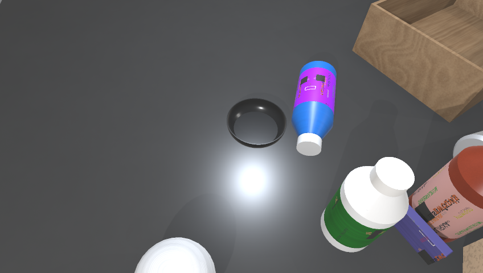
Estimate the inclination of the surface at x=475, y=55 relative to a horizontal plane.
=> roughly 0 deg
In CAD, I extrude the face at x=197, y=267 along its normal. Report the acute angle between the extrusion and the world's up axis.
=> roughly 37 deg
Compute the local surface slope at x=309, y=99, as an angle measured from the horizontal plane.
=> roughly 22 deg
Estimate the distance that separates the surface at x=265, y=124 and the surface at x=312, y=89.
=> roughly 8 centimeters
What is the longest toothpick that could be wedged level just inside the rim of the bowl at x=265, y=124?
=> roughly 8 centimeters
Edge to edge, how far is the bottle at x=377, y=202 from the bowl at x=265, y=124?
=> roughly 10 centimeters
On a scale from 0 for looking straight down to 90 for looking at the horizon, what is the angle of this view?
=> roughly 37 deg
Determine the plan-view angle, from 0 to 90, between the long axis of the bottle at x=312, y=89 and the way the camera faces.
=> roughly 11 deg
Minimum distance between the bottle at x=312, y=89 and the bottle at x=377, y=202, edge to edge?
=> roughly 6 centimeters
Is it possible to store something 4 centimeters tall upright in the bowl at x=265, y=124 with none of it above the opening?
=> no
